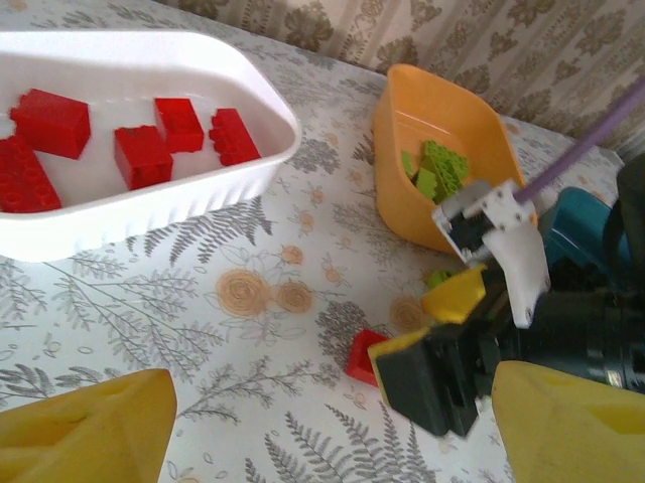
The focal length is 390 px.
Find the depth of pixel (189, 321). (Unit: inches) 10.6 in
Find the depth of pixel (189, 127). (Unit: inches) 13.2 in
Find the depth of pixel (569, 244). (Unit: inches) 19.8 in
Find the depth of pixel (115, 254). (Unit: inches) 10.9 in
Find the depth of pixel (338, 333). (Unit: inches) 12.2 in
